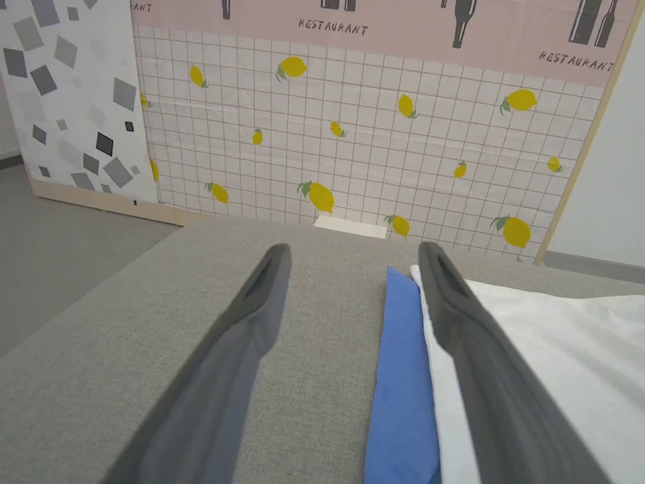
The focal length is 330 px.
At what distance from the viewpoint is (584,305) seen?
0.355 metres

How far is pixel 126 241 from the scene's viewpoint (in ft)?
3.662

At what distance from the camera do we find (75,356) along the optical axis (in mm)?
302

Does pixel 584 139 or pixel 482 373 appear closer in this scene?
pixel 482 373

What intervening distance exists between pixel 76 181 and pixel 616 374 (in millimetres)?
1534

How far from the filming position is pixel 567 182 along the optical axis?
822mm

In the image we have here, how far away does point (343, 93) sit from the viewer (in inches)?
33.73

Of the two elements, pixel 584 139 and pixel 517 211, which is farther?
pixel 517 211

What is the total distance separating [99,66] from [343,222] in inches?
33.72

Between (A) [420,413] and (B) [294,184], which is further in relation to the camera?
(B) [294,184]

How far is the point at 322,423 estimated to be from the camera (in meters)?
0.247

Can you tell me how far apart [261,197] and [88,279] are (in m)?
0.530

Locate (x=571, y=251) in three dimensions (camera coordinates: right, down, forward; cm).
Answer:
(85.1, 3.2, 106.3)

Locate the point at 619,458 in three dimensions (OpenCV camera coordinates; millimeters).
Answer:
(214, 158, 219)

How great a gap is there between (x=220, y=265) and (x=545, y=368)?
36.4 cm

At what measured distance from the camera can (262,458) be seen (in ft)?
0.752

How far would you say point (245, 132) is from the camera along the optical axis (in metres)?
0.976
